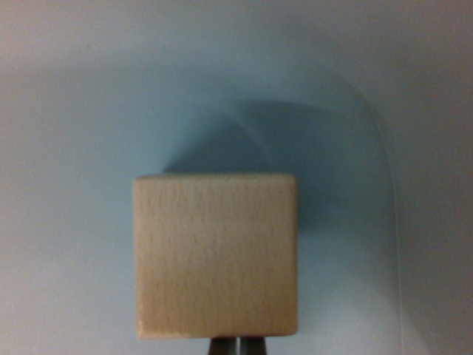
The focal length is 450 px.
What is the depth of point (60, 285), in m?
0.162
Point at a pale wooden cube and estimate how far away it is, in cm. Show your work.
Pixel: (216, 240)
Opposite edges: (214, 175), (217, 336)
Size in the image = sqrt((217 - 214)^2 + (336 - 175)^2) = 161 px
Physical size ≈ 4.4 cm
Distance = focal length * physical size / size in the image = 450 * 4.4 / 161 = 12.3 cm
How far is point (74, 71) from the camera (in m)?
0.156
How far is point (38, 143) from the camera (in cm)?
15.8
